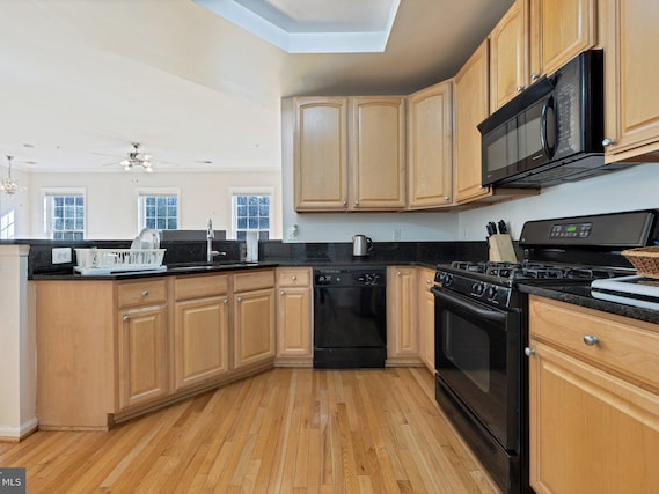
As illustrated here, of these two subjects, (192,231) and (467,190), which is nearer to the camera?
(467,190)

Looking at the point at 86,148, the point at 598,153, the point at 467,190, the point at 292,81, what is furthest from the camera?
the point at 86,148

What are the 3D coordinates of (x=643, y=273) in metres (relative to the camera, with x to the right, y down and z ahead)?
(0.88, 0.07, 1.06)

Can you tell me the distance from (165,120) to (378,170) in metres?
3.26

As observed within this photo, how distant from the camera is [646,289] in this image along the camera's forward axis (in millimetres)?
937

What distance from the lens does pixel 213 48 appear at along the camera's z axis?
260 cm

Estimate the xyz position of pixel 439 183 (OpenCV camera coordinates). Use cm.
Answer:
(87, -51, 295)

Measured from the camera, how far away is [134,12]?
7.11ft

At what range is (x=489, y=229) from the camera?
2.80 m

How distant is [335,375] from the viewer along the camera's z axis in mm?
2837

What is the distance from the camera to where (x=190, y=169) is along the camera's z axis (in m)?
7.69

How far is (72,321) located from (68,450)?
2.12ft

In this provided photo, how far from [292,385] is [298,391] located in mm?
119

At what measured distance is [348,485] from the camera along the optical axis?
60.5 inches

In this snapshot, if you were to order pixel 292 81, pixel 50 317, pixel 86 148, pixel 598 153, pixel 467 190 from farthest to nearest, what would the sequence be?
pixel 86 148 > pixel 292 81 > pixel 467 190 > pixel 50 317 > pixel 598 153

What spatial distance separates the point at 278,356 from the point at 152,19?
2.54 m

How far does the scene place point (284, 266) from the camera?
2980 millimetres

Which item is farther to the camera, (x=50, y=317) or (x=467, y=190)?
(x=467, y=190)

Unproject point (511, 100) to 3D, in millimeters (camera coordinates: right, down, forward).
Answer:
(969, -786, 1993)

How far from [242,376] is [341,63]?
8.33ft

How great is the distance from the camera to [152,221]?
309 inches

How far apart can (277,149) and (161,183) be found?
3028 millimetres

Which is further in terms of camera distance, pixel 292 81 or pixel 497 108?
pixel 292 81
